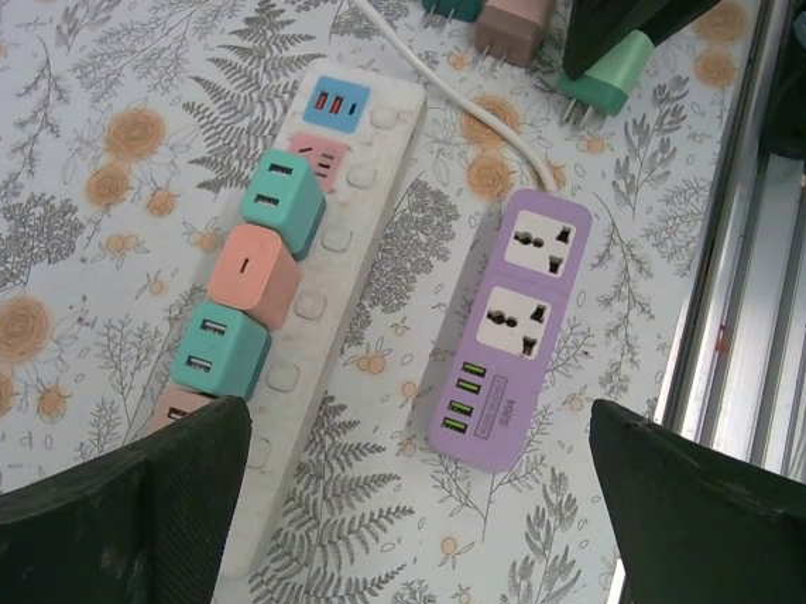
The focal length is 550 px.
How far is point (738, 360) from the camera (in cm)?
32.4
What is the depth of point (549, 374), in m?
0.323
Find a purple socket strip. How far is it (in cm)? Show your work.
Position in the image: (482, 419)
Edge pixels: (467, 462), (555, 198)
Span in pixels = sqrt((555 - 467)^2 + (462 - 198)^2) = 278 px
Real span ≈ 15.7 cm
Depth = focal length * real span / span in pixels = 550 * 15.7 / 278 = 31.1 cm
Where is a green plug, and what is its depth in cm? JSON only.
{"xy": [604, 88], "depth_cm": 33.7}
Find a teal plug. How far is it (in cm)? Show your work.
Position in the image: (225, 346)
Edge pixels: (207, 393), (237, 311)
Span in pixels = sqrt((237 - 207)^2 + (393 - 311)^2) = 87 px
Real span ≈ 4.0 cm
Depth = focal length * real span / span in pixels = 550 * 4.0 / 87 = 25.3 cm
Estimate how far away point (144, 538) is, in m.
0.094
